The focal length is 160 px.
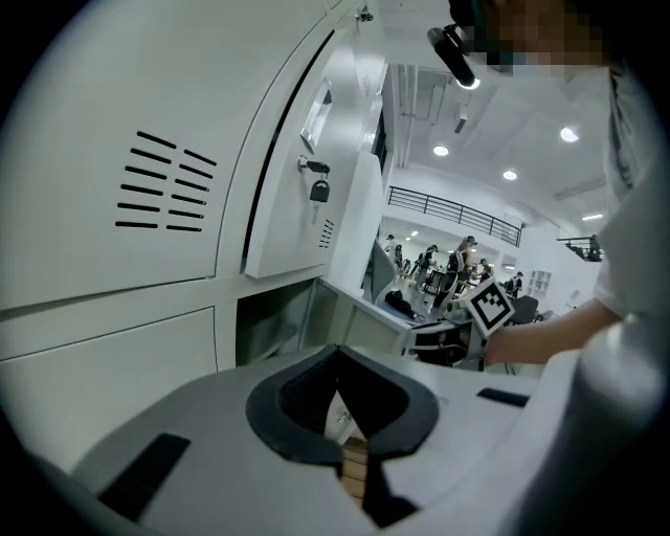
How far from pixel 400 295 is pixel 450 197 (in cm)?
675.7

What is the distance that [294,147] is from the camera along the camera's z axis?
0.478ft

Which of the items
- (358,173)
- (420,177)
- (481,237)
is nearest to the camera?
(358,173)

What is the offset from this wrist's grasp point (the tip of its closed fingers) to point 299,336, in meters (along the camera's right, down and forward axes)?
(-0.115, 0.157, 0.341)

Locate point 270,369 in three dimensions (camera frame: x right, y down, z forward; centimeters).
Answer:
(-3.2, 5.0, 6.6)

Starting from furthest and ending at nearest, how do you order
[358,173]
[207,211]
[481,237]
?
[481,237] > [358,173] > [207,211]

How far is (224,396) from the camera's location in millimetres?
42

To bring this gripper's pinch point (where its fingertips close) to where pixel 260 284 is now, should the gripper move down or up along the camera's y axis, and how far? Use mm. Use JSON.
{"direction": "up", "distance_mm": 31}

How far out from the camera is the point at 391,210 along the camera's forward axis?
21.125 ft

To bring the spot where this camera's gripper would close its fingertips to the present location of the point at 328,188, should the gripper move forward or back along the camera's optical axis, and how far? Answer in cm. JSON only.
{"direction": "forward", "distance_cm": 6.2}

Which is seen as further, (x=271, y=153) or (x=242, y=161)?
(x=271, y=153)

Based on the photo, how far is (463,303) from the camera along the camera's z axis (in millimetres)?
219

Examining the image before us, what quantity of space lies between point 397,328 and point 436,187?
7.49m

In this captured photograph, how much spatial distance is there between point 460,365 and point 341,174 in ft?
1.36

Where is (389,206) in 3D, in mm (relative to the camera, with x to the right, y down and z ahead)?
(2383, -2641, 6450)

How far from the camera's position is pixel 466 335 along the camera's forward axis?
0.18m

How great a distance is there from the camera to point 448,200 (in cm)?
535.1

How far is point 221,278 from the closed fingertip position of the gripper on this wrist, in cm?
13.2

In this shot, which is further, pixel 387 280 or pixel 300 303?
pixel 387 280

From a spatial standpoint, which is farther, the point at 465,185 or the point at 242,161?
the point at 465,185

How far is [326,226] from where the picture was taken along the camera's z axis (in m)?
0.32

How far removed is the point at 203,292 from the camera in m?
0.12

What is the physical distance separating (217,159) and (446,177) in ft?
25.92

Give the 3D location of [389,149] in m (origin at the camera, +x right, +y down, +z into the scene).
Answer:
(2.187, -4.732, 5.289)

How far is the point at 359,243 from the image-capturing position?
1.711ft

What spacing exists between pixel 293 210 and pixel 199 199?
0.356 ft

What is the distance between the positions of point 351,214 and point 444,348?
376 mm
